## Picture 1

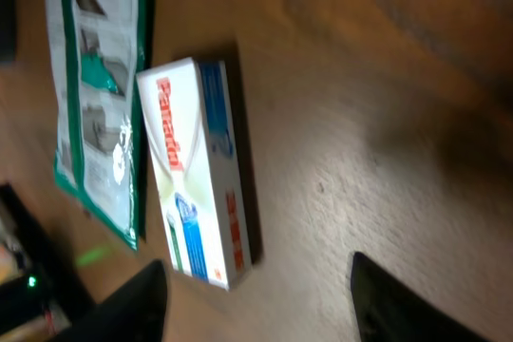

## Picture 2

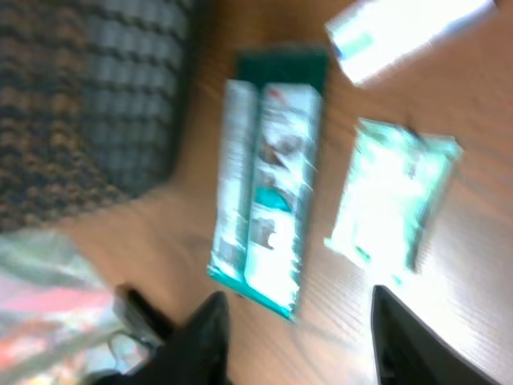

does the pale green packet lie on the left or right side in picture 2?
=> right
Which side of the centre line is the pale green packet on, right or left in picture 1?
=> left
